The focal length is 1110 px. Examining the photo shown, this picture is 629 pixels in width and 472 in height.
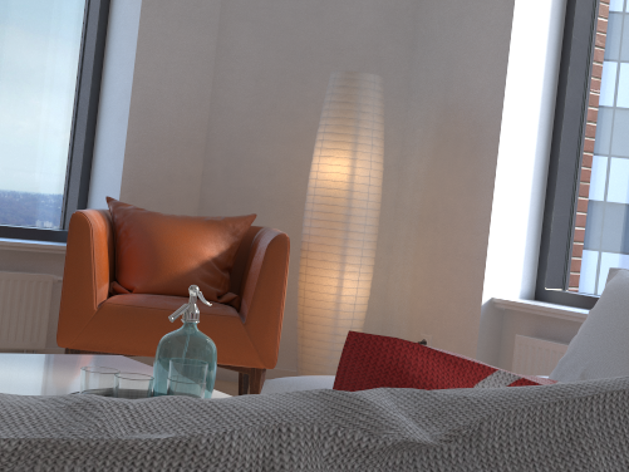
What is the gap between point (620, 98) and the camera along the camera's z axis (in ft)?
16.6

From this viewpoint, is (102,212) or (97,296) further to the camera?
(102,212)

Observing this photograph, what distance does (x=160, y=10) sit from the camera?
17.8 ft

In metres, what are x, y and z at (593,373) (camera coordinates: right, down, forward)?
(0.74, 0.36, 3.00)

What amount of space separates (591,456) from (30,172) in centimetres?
538

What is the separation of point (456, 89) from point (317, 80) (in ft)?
2.41

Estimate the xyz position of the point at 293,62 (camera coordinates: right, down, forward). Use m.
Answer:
(-0.11, -0.88, 5.58)

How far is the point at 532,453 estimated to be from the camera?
1.40ft

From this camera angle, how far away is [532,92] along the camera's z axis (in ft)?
16.7

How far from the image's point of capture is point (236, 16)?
5611mm

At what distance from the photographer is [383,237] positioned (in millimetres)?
5521

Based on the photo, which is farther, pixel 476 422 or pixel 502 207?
pixel 502 207

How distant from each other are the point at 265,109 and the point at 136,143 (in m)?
0.68

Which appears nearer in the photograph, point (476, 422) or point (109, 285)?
point (476, 422)

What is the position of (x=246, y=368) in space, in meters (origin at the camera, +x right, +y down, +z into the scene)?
(-0.27, 0.53, 4.46)

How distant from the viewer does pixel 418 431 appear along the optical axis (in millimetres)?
404

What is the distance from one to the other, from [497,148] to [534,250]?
20.9 inches

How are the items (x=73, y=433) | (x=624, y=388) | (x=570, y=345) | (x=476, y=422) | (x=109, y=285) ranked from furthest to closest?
(x=109, y=285) > (x=570, y=345) > (x=624, y=388) > (x=476, y=422) > (x=73, y=433)

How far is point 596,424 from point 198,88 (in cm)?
525

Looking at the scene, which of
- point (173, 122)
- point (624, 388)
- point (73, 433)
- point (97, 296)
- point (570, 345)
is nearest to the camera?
point (73, 433)

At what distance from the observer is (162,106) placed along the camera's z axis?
547cm

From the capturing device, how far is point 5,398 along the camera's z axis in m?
0.38

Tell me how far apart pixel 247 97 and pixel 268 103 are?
0.36 ft
